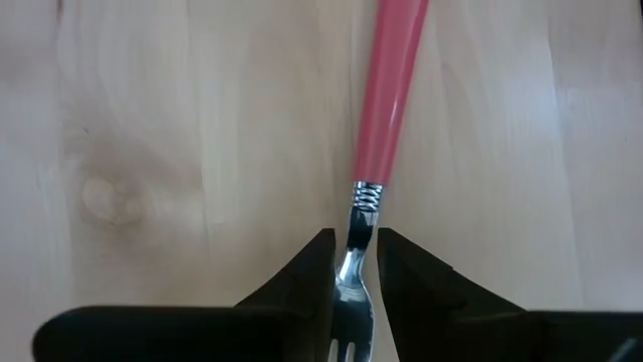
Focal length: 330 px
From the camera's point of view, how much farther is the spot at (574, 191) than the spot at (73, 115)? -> 2.1 cm
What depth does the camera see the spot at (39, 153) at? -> 11.3 cm
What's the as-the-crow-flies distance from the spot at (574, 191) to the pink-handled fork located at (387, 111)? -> 9.1 cm
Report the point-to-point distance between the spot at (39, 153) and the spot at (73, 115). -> 1.8 cm
